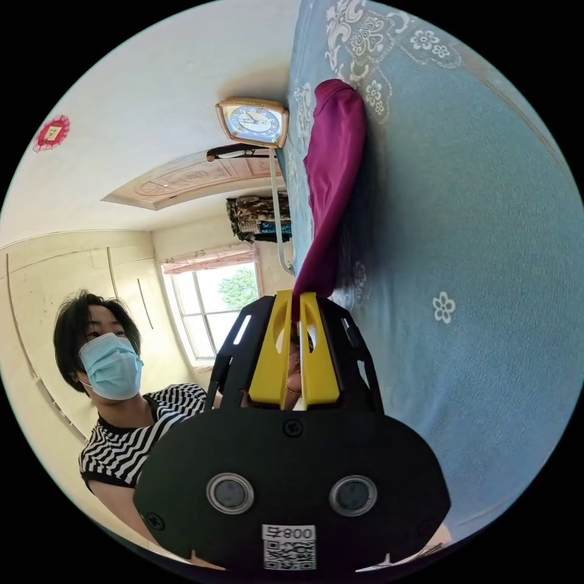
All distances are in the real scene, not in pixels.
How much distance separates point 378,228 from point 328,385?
207 millimetres

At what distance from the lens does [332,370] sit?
0.069 m

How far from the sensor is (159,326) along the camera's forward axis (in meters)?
3.328

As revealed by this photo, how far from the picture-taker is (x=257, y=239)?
301.4 cm

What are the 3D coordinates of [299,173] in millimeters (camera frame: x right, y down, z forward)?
(22, -554, 653)

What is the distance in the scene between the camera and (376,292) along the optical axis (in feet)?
0.744

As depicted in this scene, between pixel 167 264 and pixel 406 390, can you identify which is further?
pixel 167 264

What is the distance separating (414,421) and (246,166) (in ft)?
7.395

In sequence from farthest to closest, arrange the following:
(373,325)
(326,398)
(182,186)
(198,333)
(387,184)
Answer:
(198,333), (182,186), (373,325), (387,184), (326,398)

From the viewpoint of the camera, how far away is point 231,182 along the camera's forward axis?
197.0 centimetres

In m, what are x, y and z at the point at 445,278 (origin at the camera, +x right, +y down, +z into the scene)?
(0.126, -0.015, 0.109)

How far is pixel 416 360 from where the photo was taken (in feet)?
0.492

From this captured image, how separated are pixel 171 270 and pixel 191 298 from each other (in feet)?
3.005

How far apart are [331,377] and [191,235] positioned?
408.3cm

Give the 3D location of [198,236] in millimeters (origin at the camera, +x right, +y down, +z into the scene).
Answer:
(-2087, -1299, 3200)

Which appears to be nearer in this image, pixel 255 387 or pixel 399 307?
pixel 255 387

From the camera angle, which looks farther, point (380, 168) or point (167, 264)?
point (167, 264)

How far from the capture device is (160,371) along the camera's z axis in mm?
3109

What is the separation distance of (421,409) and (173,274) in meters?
4.423

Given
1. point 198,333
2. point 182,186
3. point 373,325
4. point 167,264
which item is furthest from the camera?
point 198,333

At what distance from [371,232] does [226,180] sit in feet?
7.911

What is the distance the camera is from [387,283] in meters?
0.198

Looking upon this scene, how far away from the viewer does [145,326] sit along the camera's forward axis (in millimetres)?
2854
